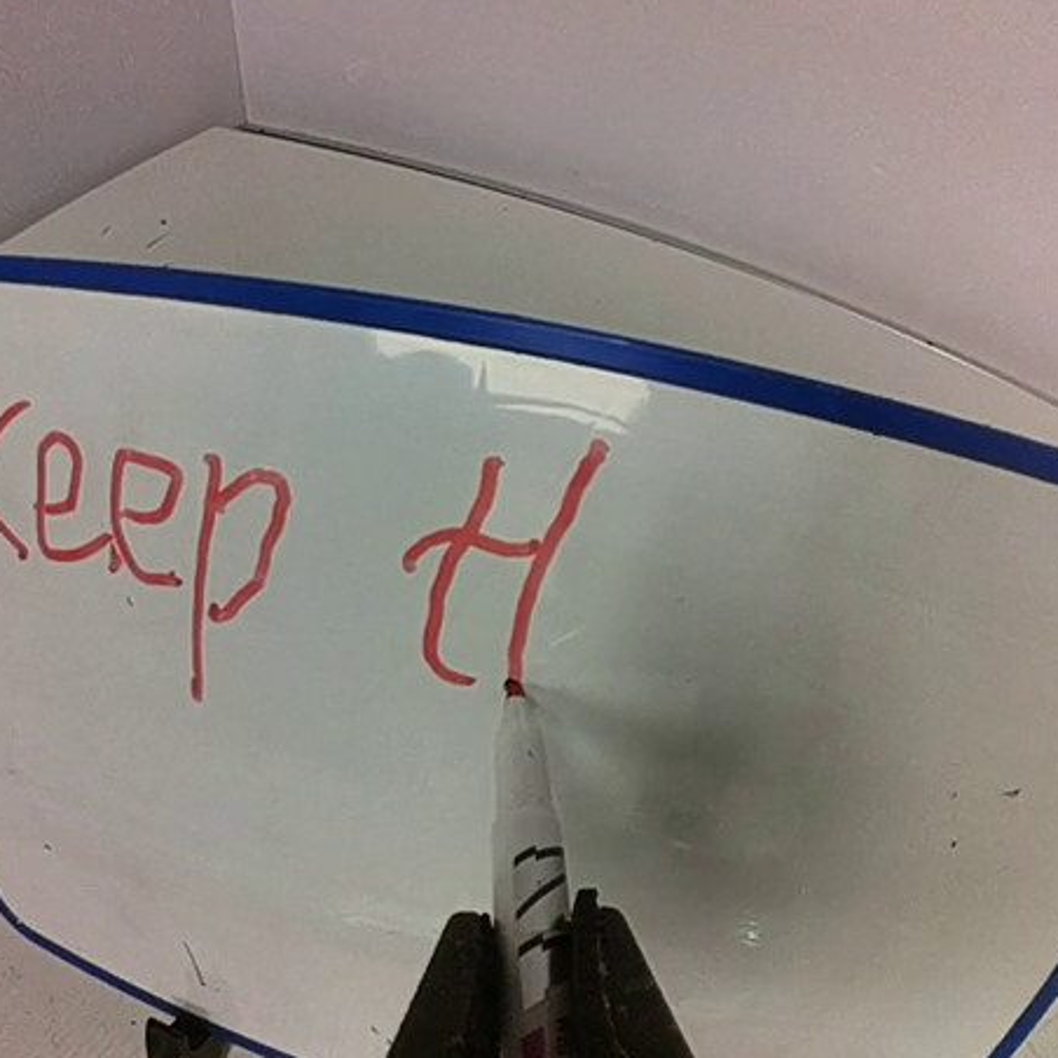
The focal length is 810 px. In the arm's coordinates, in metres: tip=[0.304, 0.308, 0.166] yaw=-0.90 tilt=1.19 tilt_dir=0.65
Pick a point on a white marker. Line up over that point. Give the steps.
White marker: pixel (525, 808)
Where the gripper would land: (549, 945)
Gap right in the image ~ -0.003 m
Gap up in the image ~ 0.022 m
Image right, in the arm's axes = (cos(yaw), sin(yaw)) = (cos(-0.90), sin(-0.90)) = (0.622, -0.783)
Image up, in the arm's axes = (-sin(yaw), cos(yaw)) = (0.783, 0.622)
Move = gap right * image right + gap up * image up = -0.003 * (0.622, -0.783) + 0.022 * (0.783, 0.622) = (0.015, 0.016) m
Target = tip + move = (0.304, 0.308) + (0.015, 0.016) = (0.319, 0.324) m
Length of the move = sqrt(0.015**2 + 0.016**2) = 0.022 m
Lined up before moving (within 0.02 m)? 0.022 >= 0.02, so no
